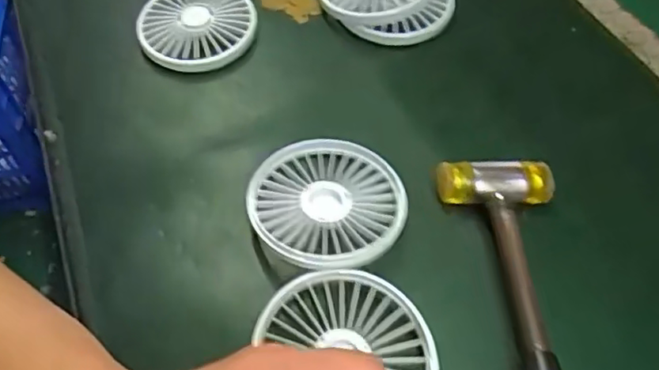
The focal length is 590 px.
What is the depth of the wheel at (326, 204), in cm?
34.3
